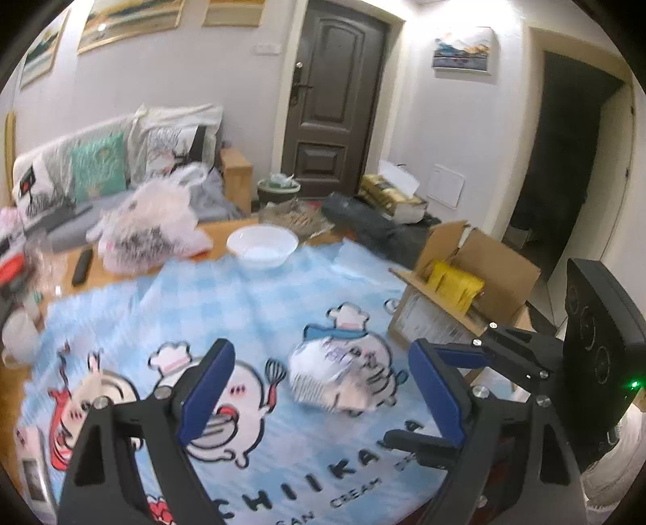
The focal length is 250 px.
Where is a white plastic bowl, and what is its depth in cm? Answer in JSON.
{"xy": [261, 246], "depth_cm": 52.0}
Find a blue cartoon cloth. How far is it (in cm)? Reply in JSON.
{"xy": [270, 458], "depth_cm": 19.9}
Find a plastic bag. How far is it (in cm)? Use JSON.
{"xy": [151, 228], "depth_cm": 34.5}
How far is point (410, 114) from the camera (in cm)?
176.8
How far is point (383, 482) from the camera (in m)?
0.186
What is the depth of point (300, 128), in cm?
181.0
